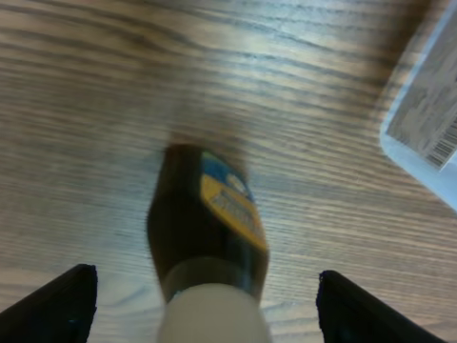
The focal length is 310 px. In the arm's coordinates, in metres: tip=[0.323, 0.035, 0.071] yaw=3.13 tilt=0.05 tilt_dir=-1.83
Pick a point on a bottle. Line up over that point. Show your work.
Bottle: at (206, 232)
Spot straight below the gripper: (202, 176)
Error right in the image: about 0.001 m
Error up in the image: about 0.012 m (measured parallel to the ground, though from here the point appears below the landing spot)
Image right, in the arm's axes = (cos(yaw), sin(yaw)) = (cos(3.13), sin(3.13)) = (-1.000, 0.012)
Image up, in the arm's axes = (-sin(yaw), cos(yaw)) = (-0.012, -1.000)
Move = error right * image right + error up * image up = 0.001 * (-1.000, 0.012) + 0.012 * (-0.012, -1.000) = (-0.001, -0.012) m
New position = tip + move = (0.323, 0.035) + (-0.001, -0.012) = (0.322, 0.023) m
Length of the move = sqrt((-0.001)^2 + (-0.012)^2) = 0.012 m
Lined up before moving (within 0.02 m)? 0.012 < 0.02, so yes
